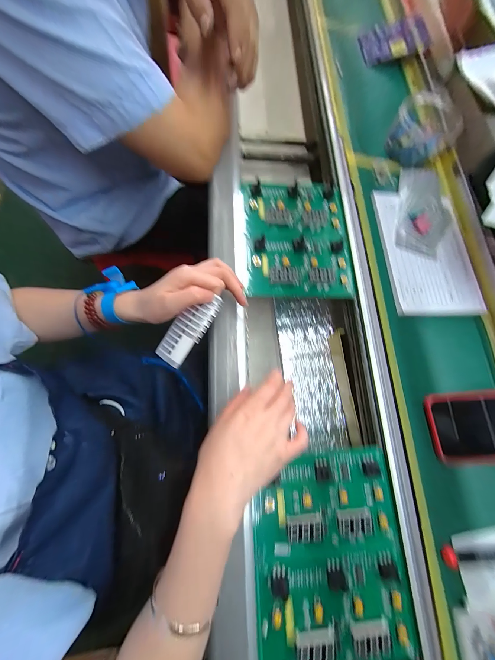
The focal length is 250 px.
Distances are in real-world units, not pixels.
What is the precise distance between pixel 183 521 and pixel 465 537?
32.2 cm

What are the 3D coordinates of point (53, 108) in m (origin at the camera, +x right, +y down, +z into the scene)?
(-0.227, -0.258, 0.295)

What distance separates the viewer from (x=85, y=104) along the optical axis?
0.284 meters

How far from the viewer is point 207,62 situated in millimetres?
446

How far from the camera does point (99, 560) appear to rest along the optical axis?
23.0 centimetres

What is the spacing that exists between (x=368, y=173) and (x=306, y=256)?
0.192 meters

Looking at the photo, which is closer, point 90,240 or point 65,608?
point 65,608

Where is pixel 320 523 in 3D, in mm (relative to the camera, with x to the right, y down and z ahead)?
(82, 216, 273)

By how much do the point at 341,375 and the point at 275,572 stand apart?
27.7 cm

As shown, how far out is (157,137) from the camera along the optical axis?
31.5cm

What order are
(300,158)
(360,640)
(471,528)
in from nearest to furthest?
(360,640), (471,528), (300,158)

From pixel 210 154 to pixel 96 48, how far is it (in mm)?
143

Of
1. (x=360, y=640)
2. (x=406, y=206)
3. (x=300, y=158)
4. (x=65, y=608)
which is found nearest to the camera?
(x=65, y=608)

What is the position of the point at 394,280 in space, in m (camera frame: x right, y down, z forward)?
(0.215, -0.071, 0.363)

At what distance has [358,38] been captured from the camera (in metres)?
0.533

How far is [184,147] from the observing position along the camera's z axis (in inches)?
12.96

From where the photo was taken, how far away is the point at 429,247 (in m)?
0.385

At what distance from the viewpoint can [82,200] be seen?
493mm

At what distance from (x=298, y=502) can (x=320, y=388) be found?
0.592 ft

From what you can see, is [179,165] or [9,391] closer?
[9,391]

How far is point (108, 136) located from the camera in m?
0.314

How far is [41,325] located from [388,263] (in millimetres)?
490
